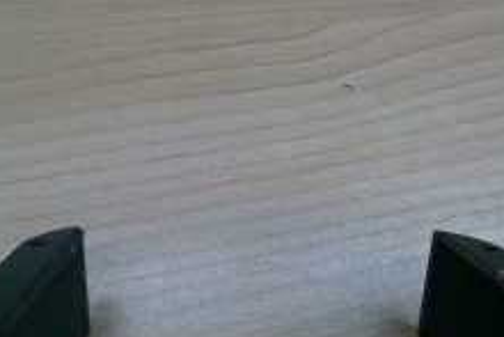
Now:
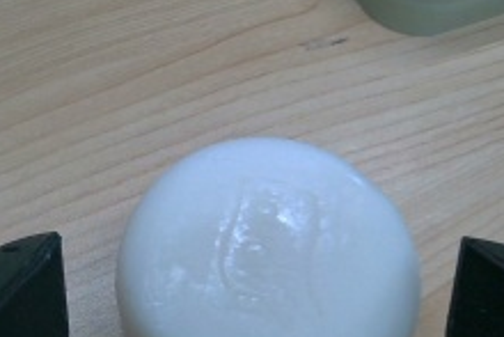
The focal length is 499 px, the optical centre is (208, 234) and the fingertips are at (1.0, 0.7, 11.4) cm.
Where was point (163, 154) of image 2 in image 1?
out of view
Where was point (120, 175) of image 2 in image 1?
out of view
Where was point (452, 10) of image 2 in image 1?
out of view
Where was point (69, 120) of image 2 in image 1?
out of view
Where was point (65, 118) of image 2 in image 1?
[500, 45]
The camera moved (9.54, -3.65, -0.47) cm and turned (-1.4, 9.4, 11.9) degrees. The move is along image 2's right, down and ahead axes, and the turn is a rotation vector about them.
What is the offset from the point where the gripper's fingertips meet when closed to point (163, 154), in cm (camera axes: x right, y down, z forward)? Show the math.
In image 1: out of view, so can't triangulate
Depth ≈ 15.7 cm
Right of the camera = (x − centre x) × depth ÷ focal length = (163 − 208) × 15.7 ÷ 499 = -1.4 cm
Down from the camera = (y − centre y) × depth ÷ focal length = (154 − 234) × 15.7 ÷ 499 = -2.5 cm
From the fingertips = (right, down, depth) − fingertips = (-1.4, -2.5, 15.7) − (1.0, 0.7, 11.4) = (-2.4, -3.2, 4.3) cm
Between the fingers? no
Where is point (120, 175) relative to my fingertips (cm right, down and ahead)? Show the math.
In image 1: out of view, so can't triangulate
Depth ≈ 15.3 cm
Right of the camera = (x − centre x) × depth ÷ focal length = (120 − 208) × 15.3 ÷ 499 = -2.7 cm
Down from the camera = (y − centre y) × depth ÷ focal length = (175 − 234) × 15.3 ÷ 499 = -1.8 cm
From the fingertips = (right, down, depth) − fingertips = (-2.7, -1.8, 15.3) − (1.0, 0.7, 11.4) = (-3.7, -2.5, 3.9) cm
Between the fingers? no
